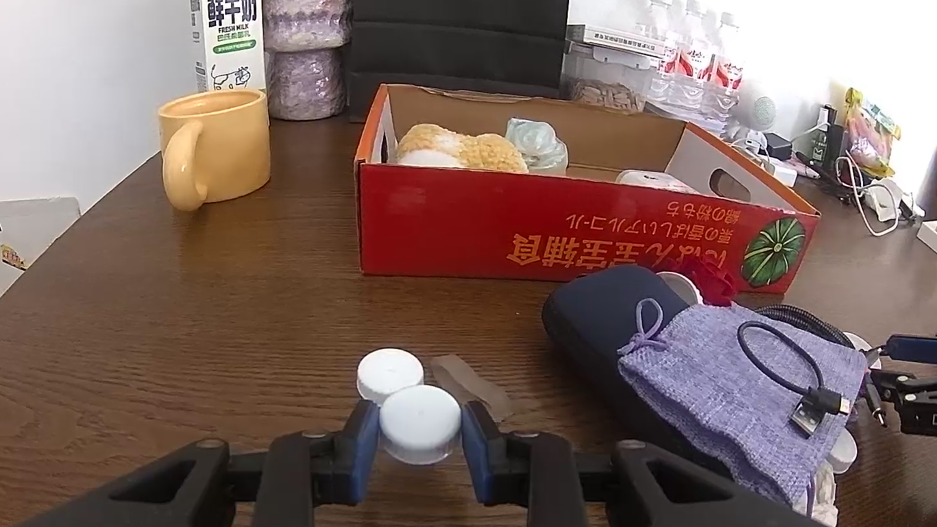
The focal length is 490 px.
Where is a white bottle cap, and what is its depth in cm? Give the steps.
Location: (418, 417)
Edges: (420, 385), (420, 464)
Size in the image = 464 - 385 = 79 px
Physical size: about 2.4 cm
Distance = focal length * physical size / size in the image = 490 * 2.4 / 79 = 14.9 cm
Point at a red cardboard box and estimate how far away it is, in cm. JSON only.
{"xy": [425, 221], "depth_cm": 26.6}
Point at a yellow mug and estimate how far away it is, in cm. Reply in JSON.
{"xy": [213, 134], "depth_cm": 33.4}
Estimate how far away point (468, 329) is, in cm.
25.4
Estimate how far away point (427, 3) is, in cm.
49.5
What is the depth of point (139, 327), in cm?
23.9
